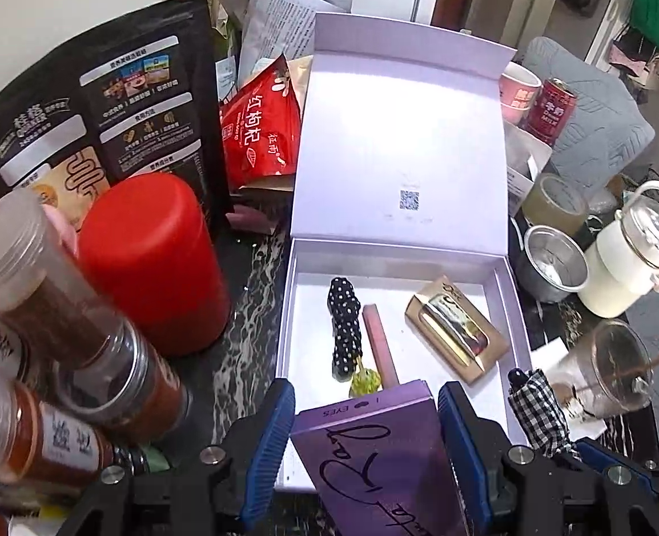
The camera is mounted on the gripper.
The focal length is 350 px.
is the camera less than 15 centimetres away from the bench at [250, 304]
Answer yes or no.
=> No.
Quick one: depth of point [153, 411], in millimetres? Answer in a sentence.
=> From the lens, point [153, 411] is about 228 millimetres away.
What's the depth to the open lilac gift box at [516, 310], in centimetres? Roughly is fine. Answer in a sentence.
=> In camera coordinates, the open lilac gift box at [516, 310] has a depth of 30 centimetres.
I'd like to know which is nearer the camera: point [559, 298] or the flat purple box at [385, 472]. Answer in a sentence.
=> Between point [559, 298] and the flat purple box at [385, 472], the one closer to the camera is the flat purple box at [385, 472].
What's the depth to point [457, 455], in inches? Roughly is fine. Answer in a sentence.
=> Point [457, 455] sits 3 inches from the camera.
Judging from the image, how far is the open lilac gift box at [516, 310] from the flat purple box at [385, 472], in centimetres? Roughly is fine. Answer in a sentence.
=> From the open lilac gift box at [516, 310] to the flat purple box at [385, 472] it is 26 centimetres.
